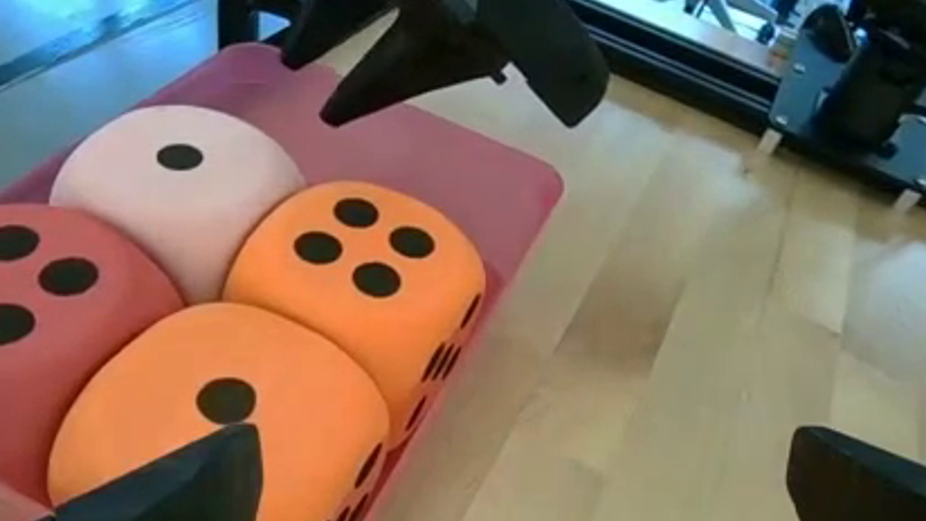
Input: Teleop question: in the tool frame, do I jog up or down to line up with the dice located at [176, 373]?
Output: down
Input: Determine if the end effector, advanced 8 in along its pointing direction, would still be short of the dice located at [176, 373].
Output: no
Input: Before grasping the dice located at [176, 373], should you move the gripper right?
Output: no
